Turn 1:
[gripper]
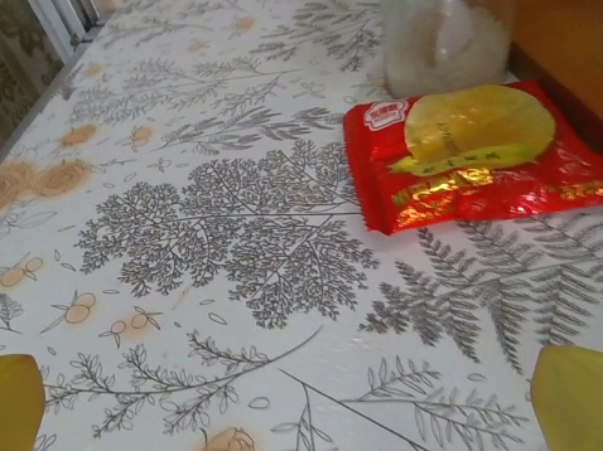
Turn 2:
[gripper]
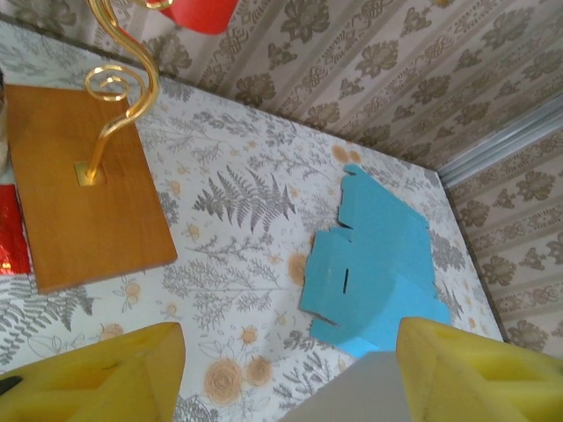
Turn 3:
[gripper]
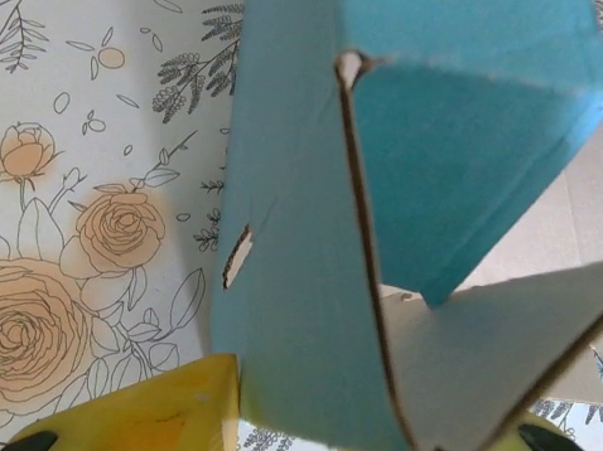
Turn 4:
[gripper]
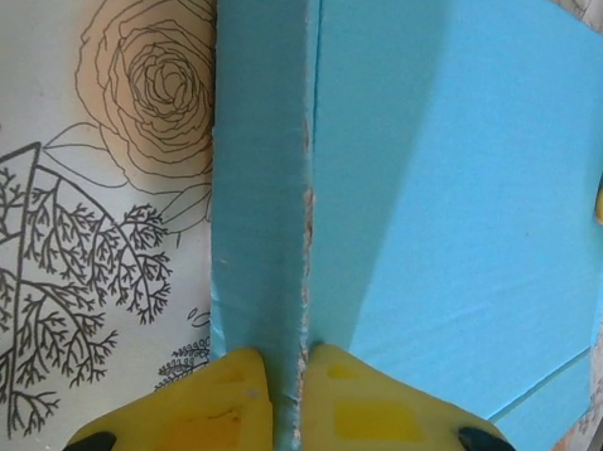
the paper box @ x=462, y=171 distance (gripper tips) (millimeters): 69
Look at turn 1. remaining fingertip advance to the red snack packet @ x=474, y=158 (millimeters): 115
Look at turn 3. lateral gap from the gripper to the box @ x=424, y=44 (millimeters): 15 to the right
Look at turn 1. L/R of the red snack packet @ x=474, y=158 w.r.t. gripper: right
